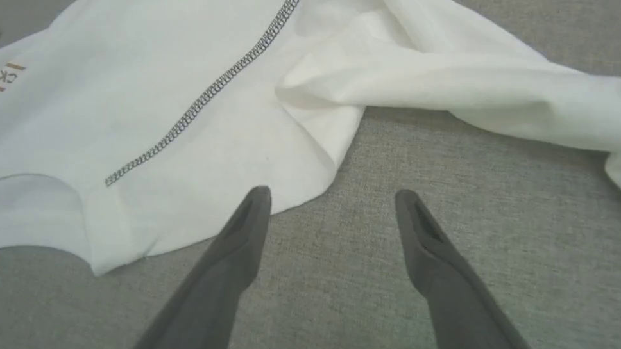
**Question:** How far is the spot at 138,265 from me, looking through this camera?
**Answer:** 7 inches

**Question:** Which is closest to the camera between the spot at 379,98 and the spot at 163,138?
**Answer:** the spot at 379,98

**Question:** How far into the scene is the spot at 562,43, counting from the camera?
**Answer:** 6 inches

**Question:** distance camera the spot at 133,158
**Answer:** 8 inches

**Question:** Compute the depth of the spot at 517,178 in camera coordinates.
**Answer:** 5 inches

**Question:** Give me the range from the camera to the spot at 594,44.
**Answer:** 6 inches

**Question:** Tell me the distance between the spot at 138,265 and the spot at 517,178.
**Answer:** 7 inches

